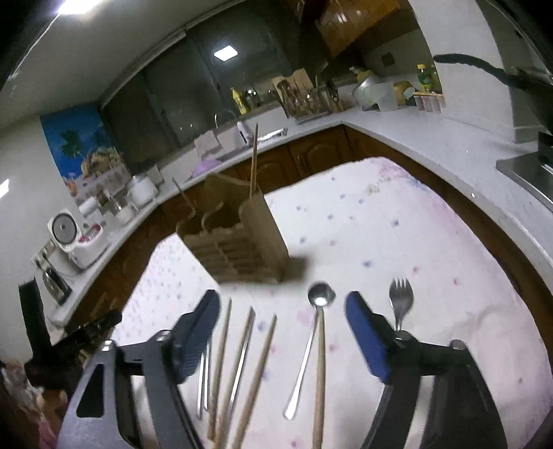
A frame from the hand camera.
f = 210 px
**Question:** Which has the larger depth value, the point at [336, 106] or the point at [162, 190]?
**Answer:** point at [162, 190]

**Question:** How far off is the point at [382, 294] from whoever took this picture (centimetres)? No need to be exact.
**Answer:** 24

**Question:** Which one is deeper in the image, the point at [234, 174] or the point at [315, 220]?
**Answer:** point at [234, 174]

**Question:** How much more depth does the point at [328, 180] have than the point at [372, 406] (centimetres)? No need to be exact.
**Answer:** 39

